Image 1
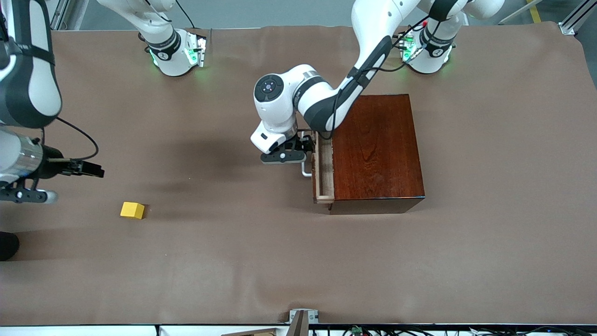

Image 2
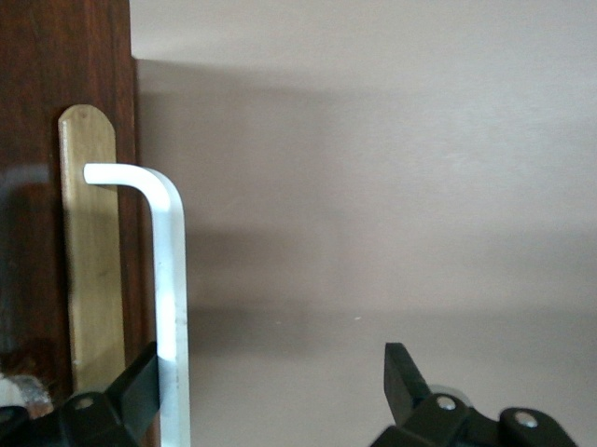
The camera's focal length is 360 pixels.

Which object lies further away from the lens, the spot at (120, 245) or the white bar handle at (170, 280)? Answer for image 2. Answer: the spot at (120, 245)
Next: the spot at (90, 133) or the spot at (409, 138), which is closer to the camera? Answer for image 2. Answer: the spot at (90, 133)
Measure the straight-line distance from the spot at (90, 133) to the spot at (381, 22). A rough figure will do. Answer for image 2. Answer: approx. 216 millimetres
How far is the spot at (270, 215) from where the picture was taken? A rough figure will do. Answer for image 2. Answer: approx. 281 millimetres
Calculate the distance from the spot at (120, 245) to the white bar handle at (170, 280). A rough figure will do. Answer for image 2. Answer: approx. 60 millimetres
